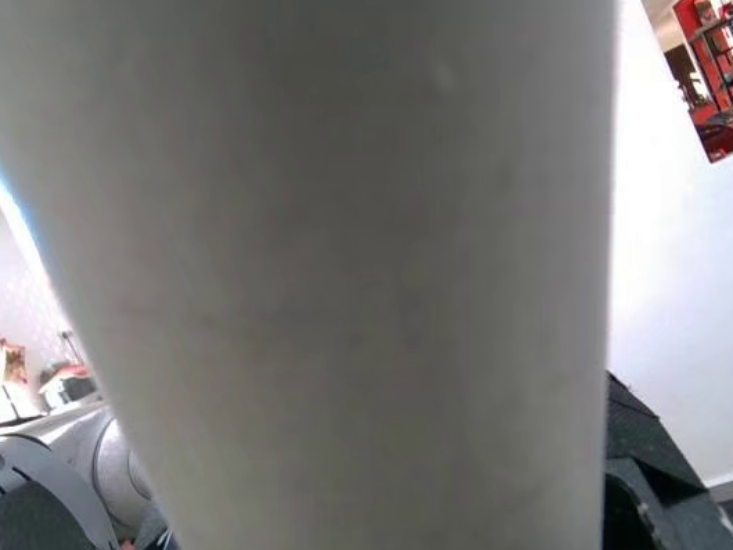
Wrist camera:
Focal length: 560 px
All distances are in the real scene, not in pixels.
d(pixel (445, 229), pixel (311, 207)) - 12 millimeters.
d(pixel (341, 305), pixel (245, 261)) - 10 millimeters.
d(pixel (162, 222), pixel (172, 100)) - 11 millimeters.
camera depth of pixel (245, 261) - 49 millimeters.
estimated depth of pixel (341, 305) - 51 millimeters.
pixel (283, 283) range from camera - 50 millimeters.
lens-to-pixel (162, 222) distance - 49 millimeters.
